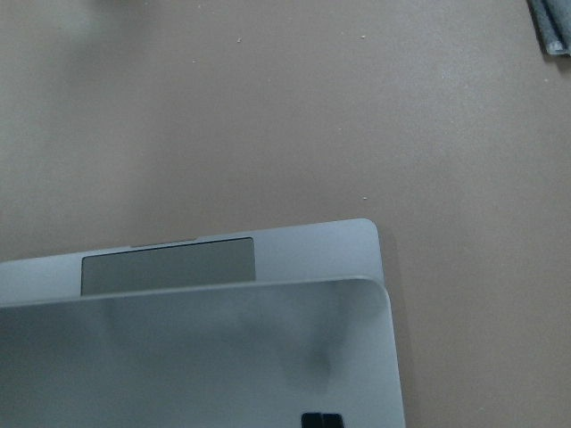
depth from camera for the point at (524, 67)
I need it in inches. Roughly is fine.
11 in

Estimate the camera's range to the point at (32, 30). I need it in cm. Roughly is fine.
42 cm

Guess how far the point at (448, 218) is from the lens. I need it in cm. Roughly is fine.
28 cm

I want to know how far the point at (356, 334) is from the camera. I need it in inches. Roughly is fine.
10 in

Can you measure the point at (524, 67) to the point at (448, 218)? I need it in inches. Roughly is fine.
5 in

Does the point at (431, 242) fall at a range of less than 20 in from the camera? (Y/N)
Y

